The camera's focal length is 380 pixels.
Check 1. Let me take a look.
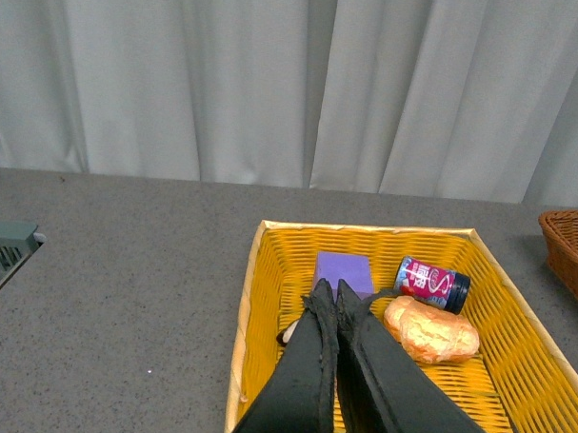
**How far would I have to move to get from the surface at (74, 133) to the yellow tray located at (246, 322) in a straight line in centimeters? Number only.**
52.7

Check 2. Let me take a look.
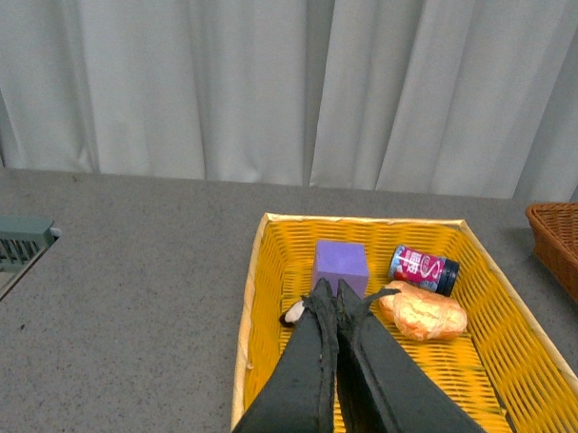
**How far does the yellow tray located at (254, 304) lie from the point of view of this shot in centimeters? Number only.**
38.5

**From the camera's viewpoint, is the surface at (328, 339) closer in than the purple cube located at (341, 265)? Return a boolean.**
True

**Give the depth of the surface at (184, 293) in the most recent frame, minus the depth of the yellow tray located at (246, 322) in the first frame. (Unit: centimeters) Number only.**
13.0

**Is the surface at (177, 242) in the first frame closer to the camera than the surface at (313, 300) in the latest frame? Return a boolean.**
False

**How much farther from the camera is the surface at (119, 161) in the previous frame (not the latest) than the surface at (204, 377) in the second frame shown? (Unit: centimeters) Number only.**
30.0

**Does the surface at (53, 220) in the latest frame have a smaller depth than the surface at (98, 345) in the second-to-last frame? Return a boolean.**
False

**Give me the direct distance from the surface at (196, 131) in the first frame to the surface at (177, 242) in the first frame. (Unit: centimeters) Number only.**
21.0

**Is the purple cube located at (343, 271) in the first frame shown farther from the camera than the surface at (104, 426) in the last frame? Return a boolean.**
True

